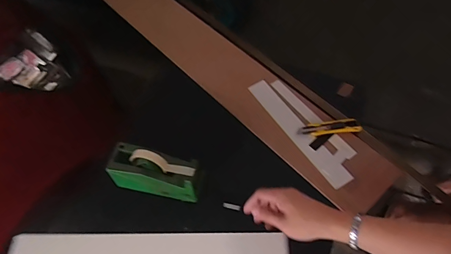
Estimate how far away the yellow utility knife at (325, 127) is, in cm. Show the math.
Opposite edges: (296, 131), (360, 125)
True size across the view ≈ 16.1 cm
Size in pixels = √((360 − 296)² + (131 − 125)²) = 64 px
Focal length ≈ 330 px
Depth = focal length × true size / size in pixels = 330 × 16.1 / 64 = 83.0 cm
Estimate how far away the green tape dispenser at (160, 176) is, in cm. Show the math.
Opposite edges: (107, 161), (200, 184)
True size across the view ≈ 21.4 cm
Size in pixels = √((200 − 107)² + (184 − 161)²) = 96 px
Depth = focal length × true size / size in pixels = 330 × 21.4 / 96 = 73.6 cm
